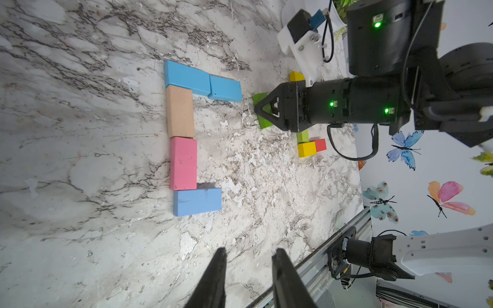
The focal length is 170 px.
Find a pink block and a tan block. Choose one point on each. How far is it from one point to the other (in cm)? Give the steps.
Pink block: at (183, 145), depth ≈ 21.3 cm
Tan block: at (180, 123), depth ≈ 21.6 cm
Gap across the image ≈ 2.7 cm
Depth gap = 21.6 − 21.3 = 0.3 cm
Distance = √(gap across the image² + depth gap²) = √(2.7² + 0.3²) = 2.7 cm
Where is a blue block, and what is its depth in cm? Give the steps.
Pixel: (183, 76)
Edges: (164, 72), (210, 83)
Apparent span = √((210 − 164)² + (83 − 72)²) = 47 px
Physical span ≈ 6.0 cm
Distance from the camera = focal length × physical span ÷ apparent span = 170 × 6.0 ÷ 47 = 21.7 cm
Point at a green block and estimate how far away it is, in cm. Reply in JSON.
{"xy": [267, 109], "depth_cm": 30.5}
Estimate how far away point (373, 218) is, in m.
0.720
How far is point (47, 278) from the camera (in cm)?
14.3
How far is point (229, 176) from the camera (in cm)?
27.3
